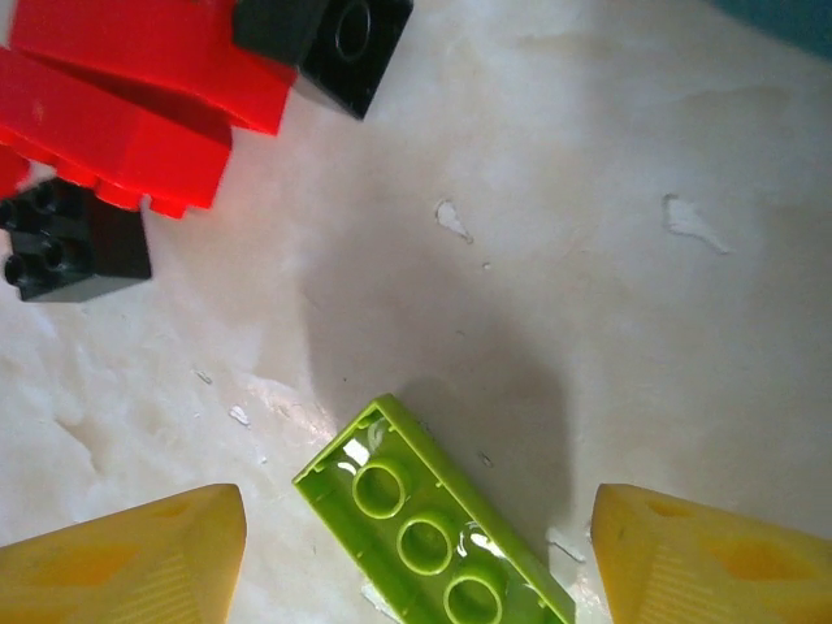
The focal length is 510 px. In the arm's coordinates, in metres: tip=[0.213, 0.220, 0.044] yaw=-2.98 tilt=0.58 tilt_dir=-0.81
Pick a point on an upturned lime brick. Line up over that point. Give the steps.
Upturned lime brick: at (436, 533)
Going straight down, the gripper lands at: (453, 477)
Error right in the image: about -0.006 m
Error up in the image: about -0.015 m
Image right, in the arm's axes = (cos(yaw), sin(yaw)) = (cos(-2.98), sin(-2.98)) = (-0.987, -0.161)
Image up, in the arm's axes = (-sin(yaw), cos(yaw)) = (0.161, -0.987)
Move = error right * image right + error up * image up = -0.006 * (-0.987, -0.161) + (-0.015) * (0.161, -0.987) = (0.004, 0.016) m
Goal = tip + move = (0.213, 0.220) + (0.004, 0.016) = (0.217, 0.236) m
Length of the move = sqrt(0.004^2 + 0.016^2) = 0.016 m
Lined up already (within 0.02 m)? 0.016 < 0.02, so yes
